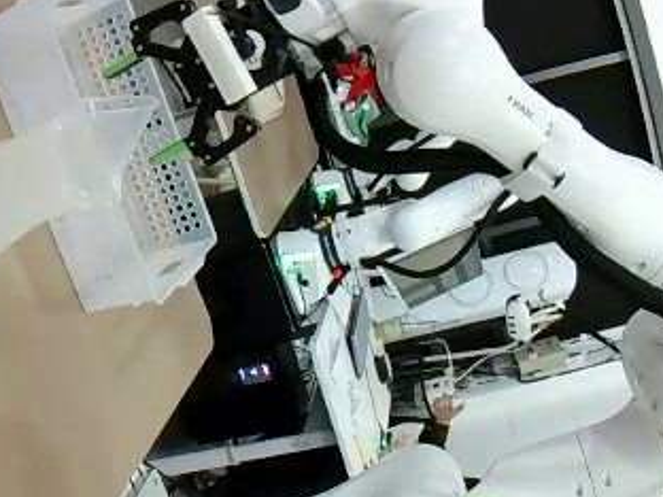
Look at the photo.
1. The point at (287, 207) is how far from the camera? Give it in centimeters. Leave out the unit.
209.5
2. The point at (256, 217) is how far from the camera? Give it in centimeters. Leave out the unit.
175.4
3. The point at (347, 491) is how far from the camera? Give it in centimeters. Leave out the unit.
82.2
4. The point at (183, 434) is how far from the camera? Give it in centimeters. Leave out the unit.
280.9
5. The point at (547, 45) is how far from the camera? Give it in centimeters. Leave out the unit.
422.6
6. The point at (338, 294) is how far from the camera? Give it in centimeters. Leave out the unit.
225.0
